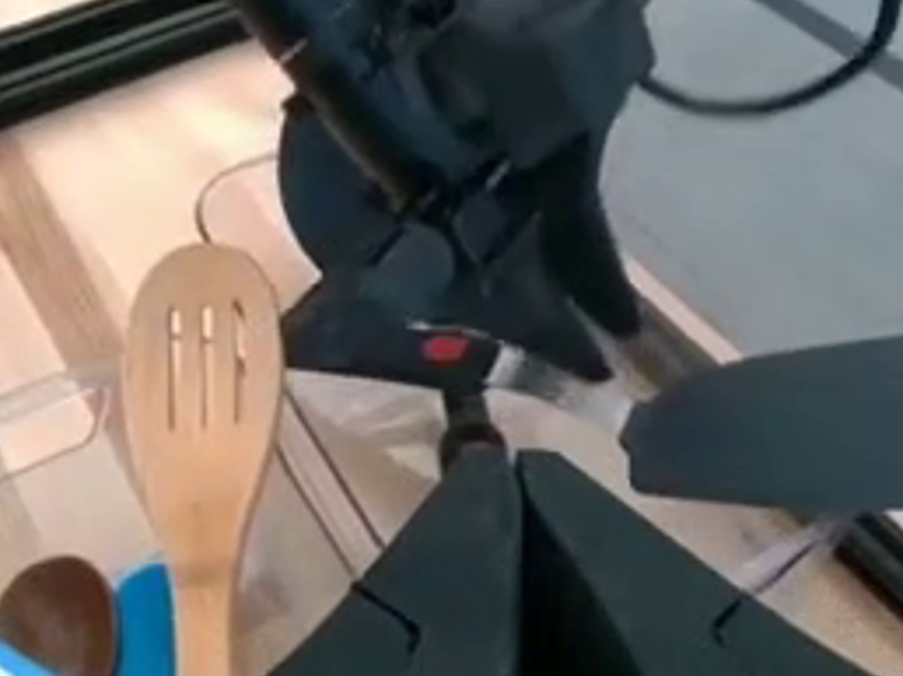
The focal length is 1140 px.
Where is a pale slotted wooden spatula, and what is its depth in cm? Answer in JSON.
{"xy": [204, 411], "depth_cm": 38.6}
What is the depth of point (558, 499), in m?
0.09
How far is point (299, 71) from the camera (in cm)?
35.6
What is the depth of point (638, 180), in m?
1.92
